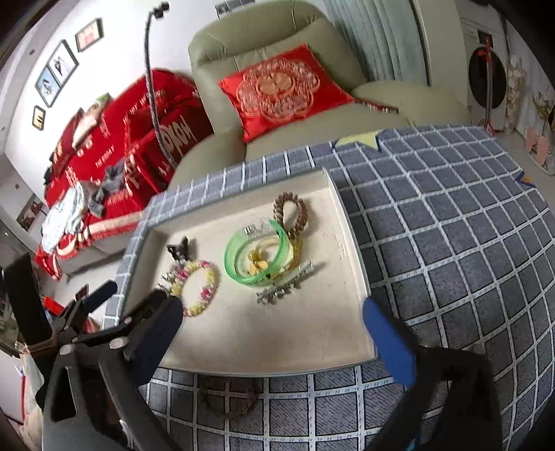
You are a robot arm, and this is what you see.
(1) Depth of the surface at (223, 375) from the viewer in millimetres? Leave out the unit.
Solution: 139
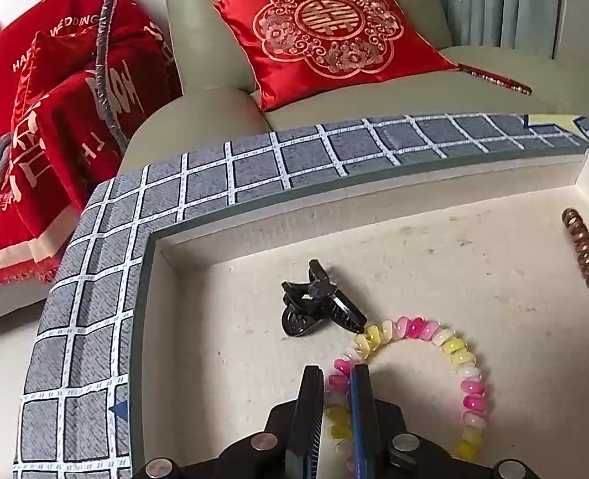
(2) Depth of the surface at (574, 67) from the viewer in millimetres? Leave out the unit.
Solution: 674
